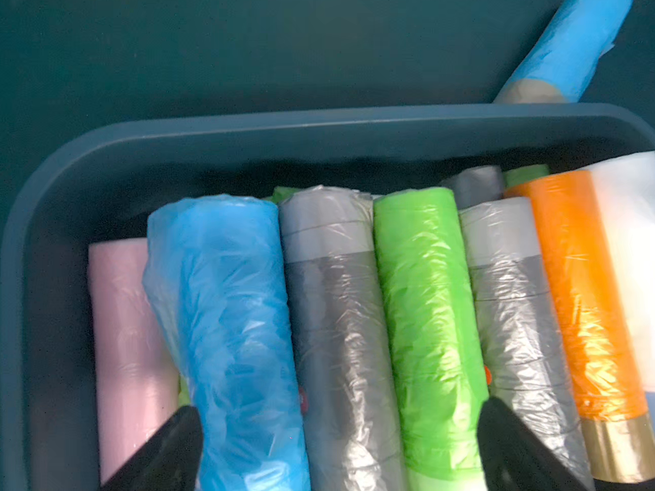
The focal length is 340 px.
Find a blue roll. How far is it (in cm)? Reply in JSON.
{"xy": [227, 319], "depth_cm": 12.8}
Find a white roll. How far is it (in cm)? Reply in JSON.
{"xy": [645, 282], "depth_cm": 17.6}
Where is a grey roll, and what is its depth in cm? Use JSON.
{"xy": [333, 308], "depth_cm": 14.4}
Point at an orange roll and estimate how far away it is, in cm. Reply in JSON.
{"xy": [577, 299], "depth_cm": 17.4}
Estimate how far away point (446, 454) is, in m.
0.143
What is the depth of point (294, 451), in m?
0.132
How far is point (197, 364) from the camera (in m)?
0.125
